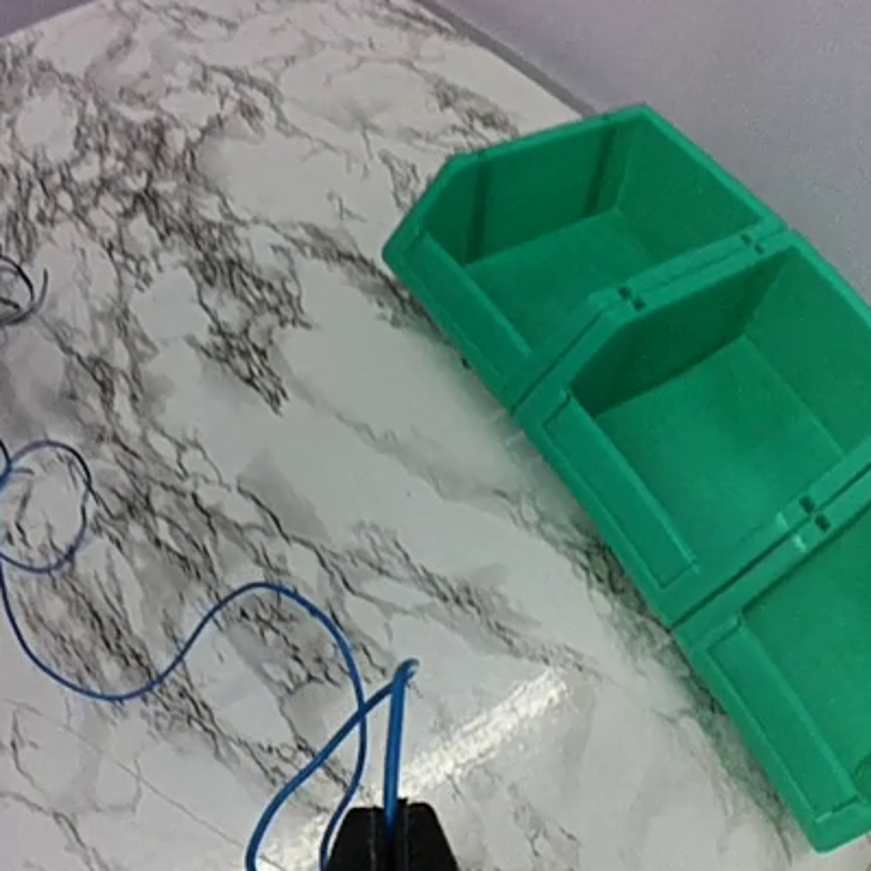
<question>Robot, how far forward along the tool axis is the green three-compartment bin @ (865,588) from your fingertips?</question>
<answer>around 20.2 cm</answer>
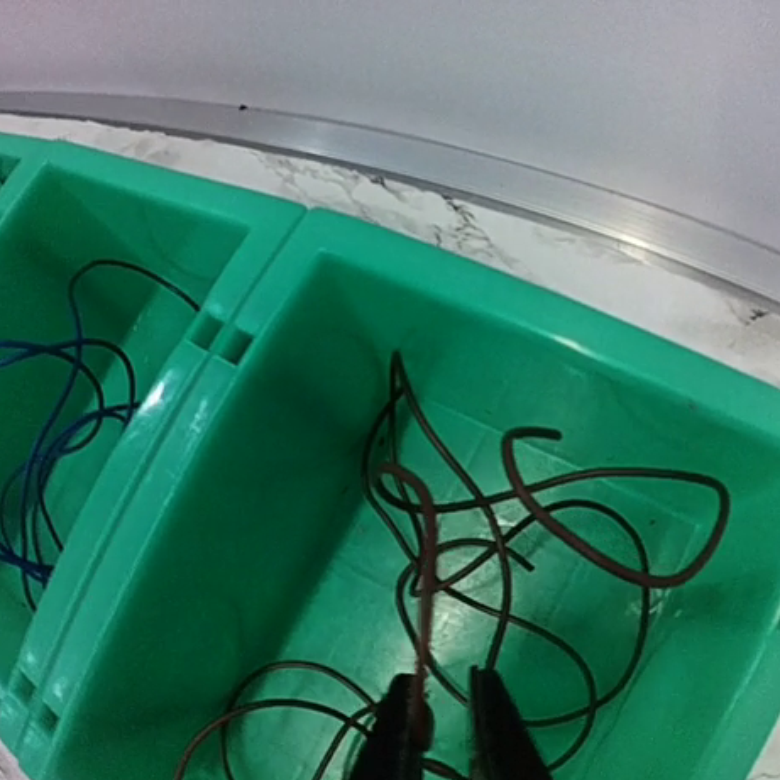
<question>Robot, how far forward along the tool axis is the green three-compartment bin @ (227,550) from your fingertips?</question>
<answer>around 3.5 cm</answer>
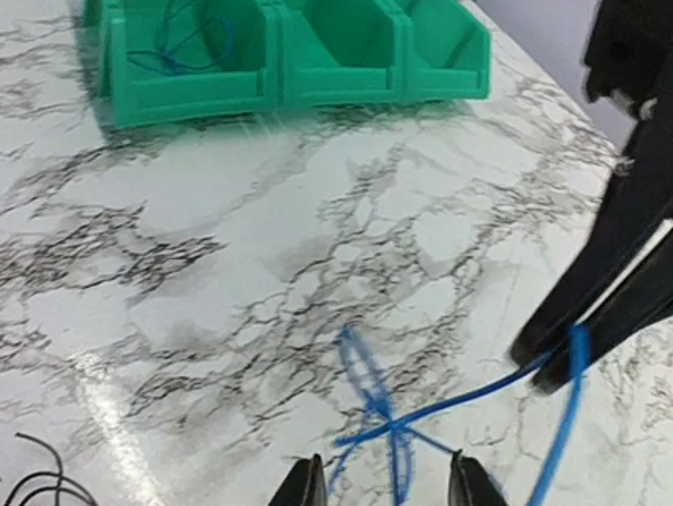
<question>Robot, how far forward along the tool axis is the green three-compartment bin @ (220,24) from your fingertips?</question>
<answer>around 37.1 cm</answer>
